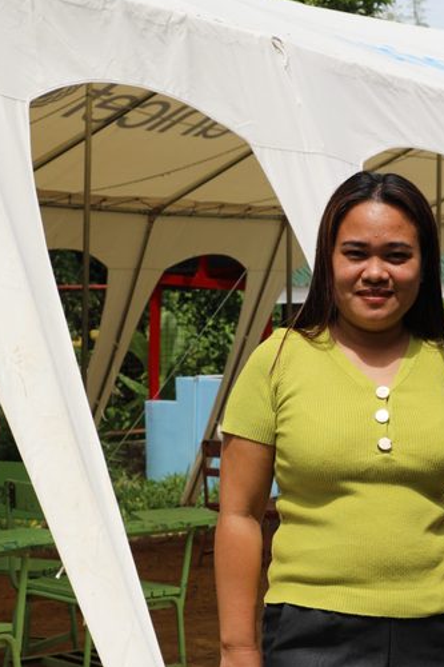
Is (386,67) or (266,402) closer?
(266,402)

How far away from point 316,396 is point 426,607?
0.39 m

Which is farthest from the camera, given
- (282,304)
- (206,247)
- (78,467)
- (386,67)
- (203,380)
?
(282,304)

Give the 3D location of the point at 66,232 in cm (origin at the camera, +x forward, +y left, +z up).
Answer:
(1080, 110, 71)

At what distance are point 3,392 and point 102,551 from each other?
20.3 inches

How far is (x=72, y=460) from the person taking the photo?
4219 mm

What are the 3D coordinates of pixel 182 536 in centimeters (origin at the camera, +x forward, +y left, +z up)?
(1184, 31, -158)

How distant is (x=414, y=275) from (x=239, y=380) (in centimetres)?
36

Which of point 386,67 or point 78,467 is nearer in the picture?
point 78,467

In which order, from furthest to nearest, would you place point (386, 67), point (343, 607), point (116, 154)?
point (116, 154) > point (386, 67) > point (343, 607)

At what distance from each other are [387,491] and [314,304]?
38cm

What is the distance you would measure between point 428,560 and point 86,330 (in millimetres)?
4015

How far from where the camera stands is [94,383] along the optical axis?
12.2 meters

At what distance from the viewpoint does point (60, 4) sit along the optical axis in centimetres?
477

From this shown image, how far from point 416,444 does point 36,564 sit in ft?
13.9

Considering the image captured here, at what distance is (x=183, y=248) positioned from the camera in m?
11.7

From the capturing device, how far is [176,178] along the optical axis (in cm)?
1013

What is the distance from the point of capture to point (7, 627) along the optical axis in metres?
5.46

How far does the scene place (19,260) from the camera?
14.1 ft

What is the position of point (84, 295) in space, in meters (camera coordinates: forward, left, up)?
(6.38, 0.57, 0.16)

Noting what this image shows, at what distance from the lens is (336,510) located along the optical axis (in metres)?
2.51

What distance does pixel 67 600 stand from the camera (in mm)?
6200

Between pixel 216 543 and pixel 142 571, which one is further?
pixel 142 571
